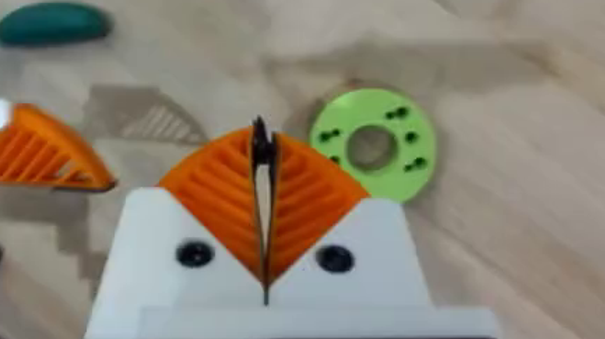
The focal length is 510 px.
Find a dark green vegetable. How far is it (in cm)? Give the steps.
Position in the image: (53, 23)
Endpoints: (50, 1), (54, 45)
Apparent size = √((54 − 50)² + (45 − 1)²) = 44 px
Real size ≈ 3.3 cm
Distance = focal length × real size ÷ apparent size = 510 × 3.3 ÷ 44 = 38.2 cm
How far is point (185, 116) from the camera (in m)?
0.396
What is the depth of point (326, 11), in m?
0.374
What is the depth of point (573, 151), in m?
0.365
